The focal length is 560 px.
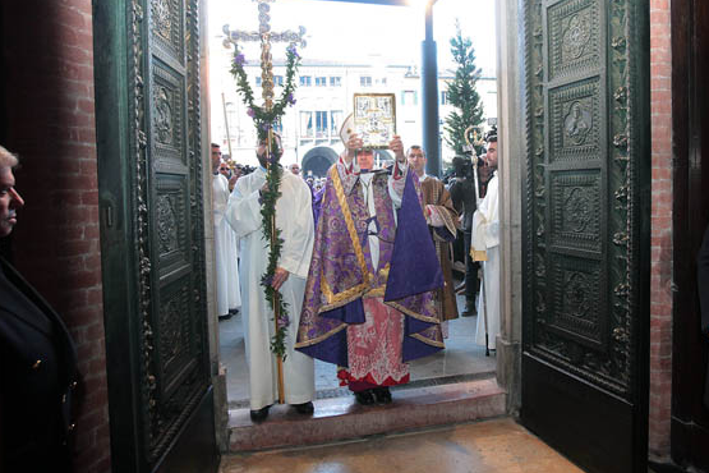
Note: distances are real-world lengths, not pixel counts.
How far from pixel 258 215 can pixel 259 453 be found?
163cm

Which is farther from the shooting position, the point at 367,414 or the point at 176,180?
the point at 367,414

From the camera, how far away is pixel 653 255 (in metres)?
3.36

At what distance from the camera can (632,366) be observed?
292 centimetres

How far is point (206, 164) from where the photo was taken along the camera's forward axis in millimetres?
3541

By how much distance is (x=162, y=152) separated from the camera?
2.64 m

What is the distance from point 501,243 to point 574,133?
1.08m

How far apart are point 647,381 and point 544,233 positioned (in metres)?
1.15

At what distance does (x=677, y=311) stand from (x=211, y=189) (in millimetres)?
3006

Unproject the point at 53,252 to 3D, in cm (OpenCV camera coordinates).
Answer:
(-147, 8, 281)

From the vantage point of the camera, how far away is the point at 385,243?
414 cm

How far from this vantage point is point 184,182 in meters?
2.98

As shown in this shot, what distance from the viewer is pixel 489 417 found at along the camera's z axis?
13.6 feet

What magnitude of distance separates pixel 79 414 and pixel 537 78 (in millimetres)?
3389

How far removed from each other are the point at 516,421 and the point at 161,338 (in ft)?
8.97

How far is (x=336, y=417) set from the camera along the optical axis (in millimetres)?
3879

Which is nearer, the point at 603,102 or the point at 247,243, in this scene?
the point at 603,102

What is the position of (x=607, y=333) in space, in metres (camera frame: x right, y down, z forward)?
(1.45, 0.55, 3.13)

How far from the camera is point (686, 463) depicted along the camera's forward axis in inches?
128

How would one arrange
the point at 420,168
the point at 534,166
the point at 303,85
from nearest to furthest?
the point at 534,166 → the point at 420,168 → the point at 303,85

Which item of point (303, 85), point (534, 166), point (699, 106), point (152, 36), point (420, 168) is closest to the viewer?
point (152, 36)

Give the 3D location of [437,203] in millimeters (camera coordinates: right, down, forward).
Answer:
(797, -311, 5330)

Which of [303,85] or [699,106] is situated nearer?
[699,106]
